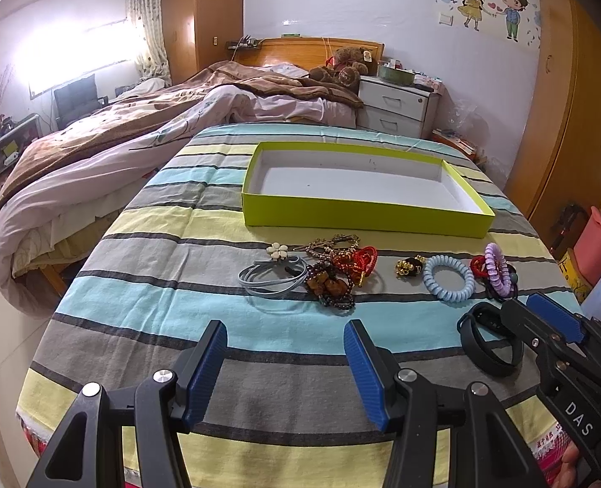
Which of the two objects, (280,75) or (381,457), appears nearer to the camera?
(381,457)

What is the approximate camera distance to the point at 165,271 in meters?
0.193

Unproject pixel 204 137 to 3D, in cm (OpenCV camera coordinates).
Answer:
(-18.3, -20.9, 44.8)

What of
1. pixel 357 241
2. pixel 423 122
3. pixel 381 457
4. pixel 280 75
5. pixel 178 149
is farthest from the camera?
pixel 280 75

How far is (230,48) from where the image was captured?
6.163ft

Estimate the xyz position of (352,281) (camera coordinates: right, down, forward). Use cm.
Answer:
(4.0, 2.9, 19.3)

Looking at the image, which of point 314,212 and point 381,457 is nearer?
point 381,457

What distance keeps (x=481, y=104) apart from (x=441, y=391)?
1.836 metres

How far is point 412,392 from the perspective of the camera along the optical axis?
6.6cm

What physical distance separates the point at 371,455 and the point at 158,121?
1.047 meters

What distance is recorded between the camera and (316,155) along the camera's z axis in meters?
0.347

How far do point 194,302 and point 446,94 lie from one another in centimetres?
183.1

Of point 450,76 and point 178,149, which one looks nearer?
point 178,149

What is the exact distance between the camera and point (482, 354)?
13.7 centimetres

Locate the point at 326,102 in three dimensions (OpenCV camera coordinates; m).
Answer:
(0.138, -0.702, 1.143)

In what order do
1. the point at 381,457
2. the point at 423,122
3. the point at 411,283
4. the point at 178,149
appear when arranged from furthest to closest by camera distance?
1. the point at 423,122
2. the point at 178,149
3. the point at 411,283
4. the point at 381,457

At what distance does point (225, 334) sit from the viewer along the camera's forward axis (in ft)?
0.374

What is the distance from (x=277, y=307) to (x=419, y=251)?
0.147 metres

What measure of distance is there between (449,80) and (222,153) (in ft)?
5.453

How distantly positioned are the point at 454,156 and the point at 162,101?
1448mm

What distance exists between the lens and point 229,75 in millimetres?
1649

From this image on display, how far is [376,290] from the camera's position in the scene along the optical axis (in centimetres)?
19.5

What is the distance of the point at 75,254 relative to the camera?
1.611 feet
